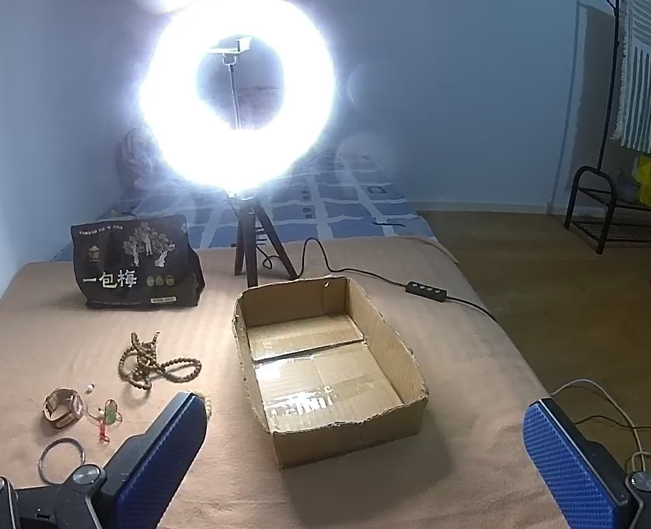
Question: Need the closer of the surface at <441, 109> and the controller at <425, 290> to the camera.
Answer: It looks like the controller at <425, 290> is nearer.

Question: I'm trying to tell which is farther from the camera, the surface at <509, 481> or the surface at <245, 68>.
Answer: The surface at <245, 68> is farther.

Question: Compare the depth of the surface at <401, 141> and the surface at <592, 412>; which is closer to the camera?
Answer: The surface at <592, 412> is closer to the camera.

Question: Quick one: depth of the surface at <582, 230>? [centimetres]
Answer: It's 174.9 cm away.

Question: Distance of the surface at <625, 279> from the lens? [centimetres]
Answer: 132.3 cm or so.

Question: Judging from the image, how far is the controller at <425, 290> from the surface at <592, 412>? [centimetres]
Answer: That's roughly 59.3 cm.

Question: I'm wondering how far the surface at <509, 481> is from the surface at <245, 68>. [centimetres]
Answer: Somewhere around 61.8 cm.

